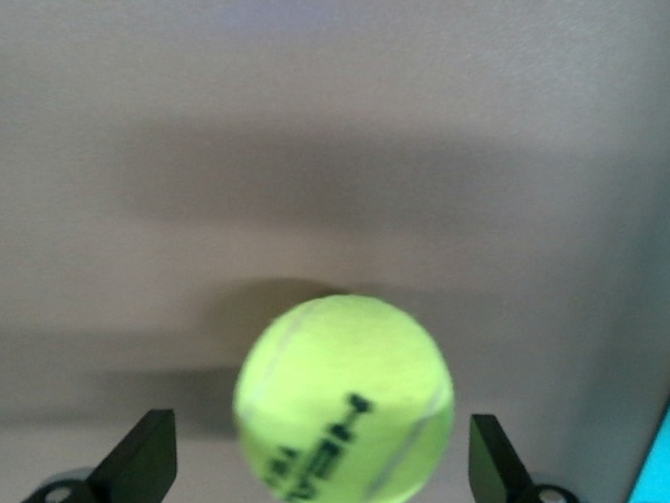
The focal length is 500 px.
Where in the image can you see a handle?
handle not visible
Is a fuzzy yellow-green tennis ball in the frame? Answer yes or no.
yes
